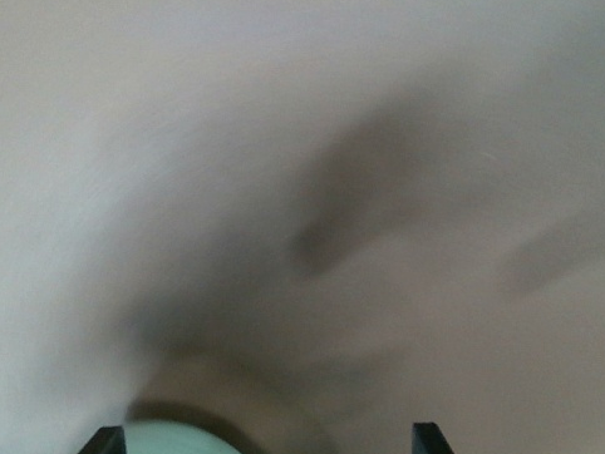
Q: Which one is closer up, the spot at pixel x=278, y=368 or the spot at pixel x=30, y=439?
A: It's the spot at pixel x=278, y=368.
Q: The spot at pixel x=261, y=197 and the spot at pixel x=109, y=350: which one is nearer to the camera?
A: the spot at pixel x=261, y=197
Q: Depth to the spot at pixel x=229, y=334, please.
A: Approximately 24.0 centimeters.
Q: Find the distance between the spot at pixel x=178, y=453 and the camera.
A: Roughly 22.5 centimeters.
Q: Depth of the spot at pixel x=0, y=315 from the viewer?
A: Maybe 25.8 centimeters.
